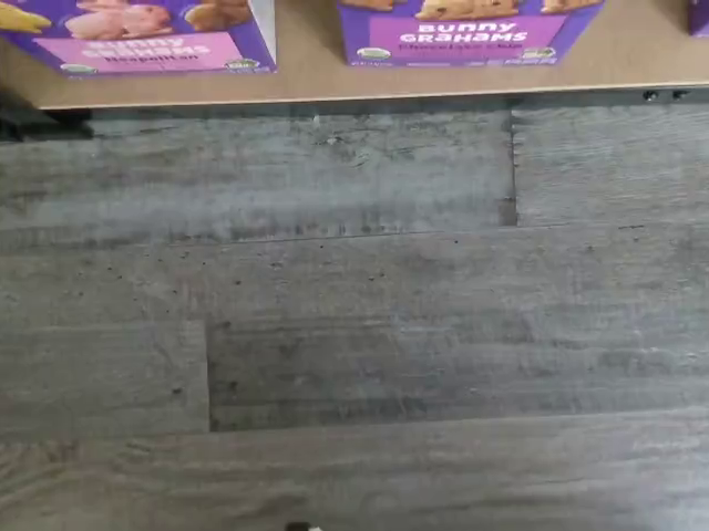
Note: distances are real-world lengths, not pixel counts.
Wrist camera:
Report the point-to-point distance between the point at [625, 471] and the point at [158, 129]. Round it.
44 centimetres.
what depth is the point at [400, 44] at
Round it.
40 centimetres.
depth of the point at [17, 242]
Round it.
52 centimetres.
How far back from the lens is the point at [137, 491]? Round it.
51 centimetres.
distance from the point at [400, 44] to the point at [137, 491]? Round it.
37 centimetres.
Could you check which is nearer to the camera, the point at [390, 152] or the point at [191, 22]?
The point at [191, 22].
Checking: how far is the point at [191, 22] from the point at [390, 152]? Round it.
20 centimetres.
